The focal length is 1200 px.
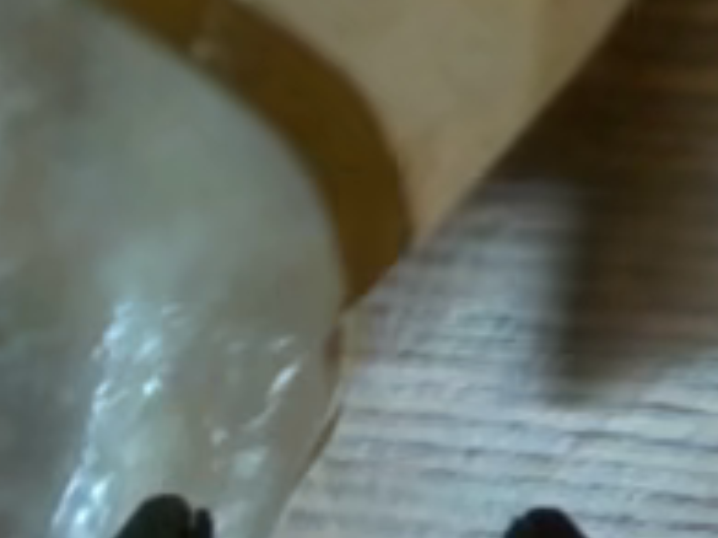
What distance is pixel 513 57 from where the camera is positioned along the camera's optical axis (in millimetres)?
97

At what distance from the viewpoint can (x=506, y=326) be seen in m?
0.110

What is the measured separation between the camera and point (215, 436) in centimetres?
11.9

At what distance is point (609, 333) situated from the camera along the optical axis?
0.108m

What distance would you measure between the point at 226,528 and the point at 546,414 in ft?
0.117

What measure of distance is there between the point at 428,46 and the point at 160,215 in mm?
29

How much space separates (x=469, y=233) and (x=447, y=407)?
0.019m

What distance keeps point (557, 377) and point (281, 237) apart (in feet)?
0.094

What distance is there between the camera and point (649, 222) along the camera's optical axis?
0.102 m

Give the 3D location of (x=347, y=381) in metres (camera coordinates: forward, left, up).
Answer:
(0.116, 0.001, -0.010)

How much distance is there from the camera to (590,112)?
0.098m

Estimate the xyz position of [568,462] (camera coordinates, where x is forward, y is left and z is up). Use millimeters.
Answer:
(116, -20, -18)

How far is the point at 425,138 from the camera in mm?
101

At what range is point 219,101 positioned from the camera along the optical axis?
3.99 inches

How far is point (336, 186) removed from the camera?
0.104 meters

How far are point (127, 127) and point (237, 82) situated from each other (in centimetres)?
1.1

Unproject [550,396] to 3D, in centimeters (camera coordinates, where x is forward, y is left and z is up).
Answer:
(11.3, -1.8, -1.2)

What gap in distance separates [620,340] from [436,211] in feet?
0.067
